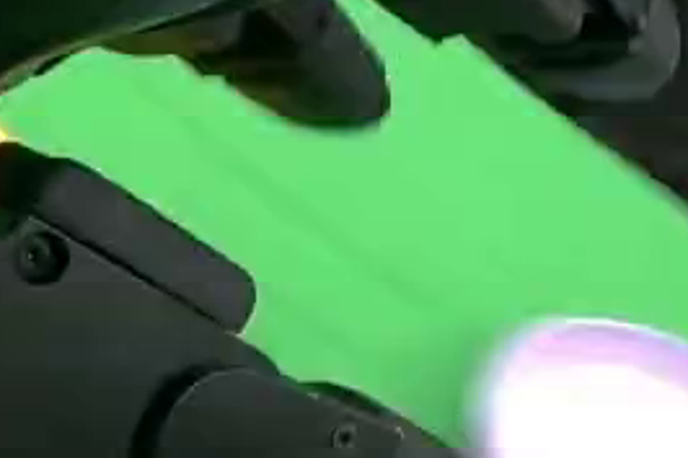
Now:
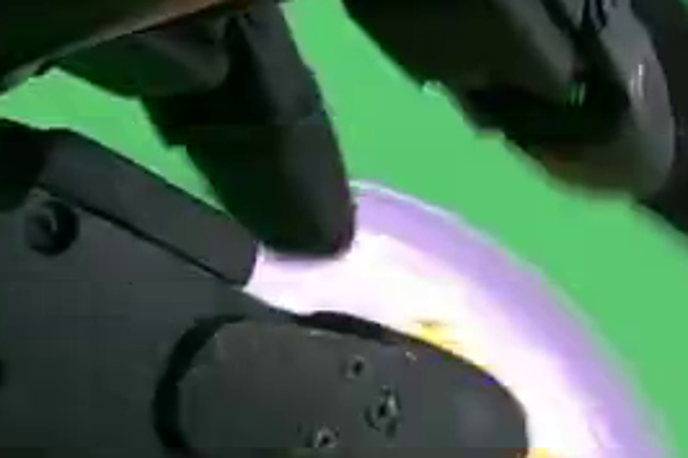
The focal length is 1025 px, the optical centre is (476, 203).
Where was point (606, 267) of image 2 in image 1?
out of view
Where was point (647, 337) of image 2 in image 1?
out of view
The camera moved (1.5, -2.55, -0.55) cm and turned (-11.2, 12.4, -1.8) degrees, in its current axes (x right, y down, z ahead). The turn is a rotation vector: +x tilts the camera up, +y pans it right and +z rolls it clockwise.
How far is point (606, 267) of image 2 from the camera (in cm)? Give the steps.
In image 1: out of view, so can't triangulate
Depth by eye ≈ 52.9 cm
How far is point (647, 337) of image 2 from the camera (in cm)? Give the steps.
In image 1: out of view, so can't triangulate
Depth by eye ≈ 50.6 cm
